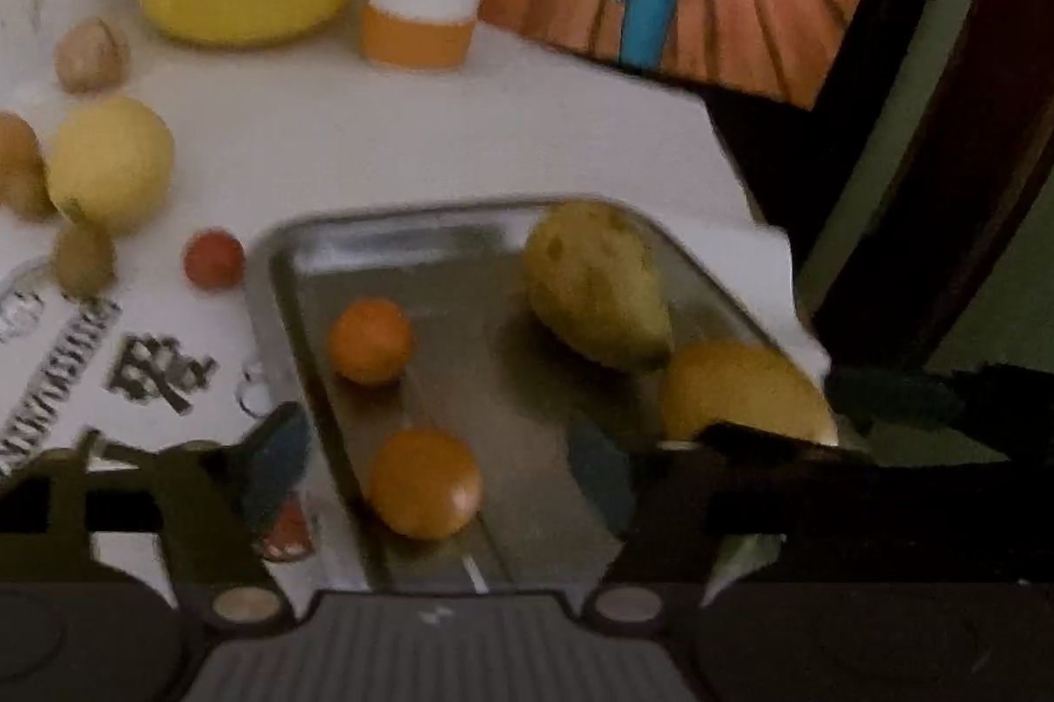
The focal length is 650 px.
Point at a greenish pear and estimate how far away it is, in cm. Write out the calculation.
Pixel: (594, 287)
Opposite edges: (567, 200), (616, 370)
Size in pixels = sqrt((616 - 567)**2 + (370 - 200)**2) = 177 px
Real size ~ 6.8 cm
Distance = focal length * real size / size in pixels = 650 * 6.8 / 177 = 25.0 cm
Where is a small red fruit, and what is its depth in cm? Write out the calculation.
Pixel: (213, 258)
Opposite edges: (213, 228), (213, 293)
Size in pixels = 293 - 228 = 65 px
Real size ~ 2.5 cm
Distance = focal length * real size / size in pixels = 650 * 2.5 / 65 = 25.0 cm
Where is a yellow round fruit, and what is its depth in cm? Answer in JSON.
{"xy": [110, 164], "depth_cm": 23.5}
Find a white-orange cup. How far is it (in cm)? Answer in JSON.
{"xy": [423, 2], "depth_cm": 40.1}
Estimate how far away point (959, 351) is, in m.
0.623
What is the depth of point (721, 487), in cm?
8.6
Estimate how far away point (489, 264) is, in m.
0.288
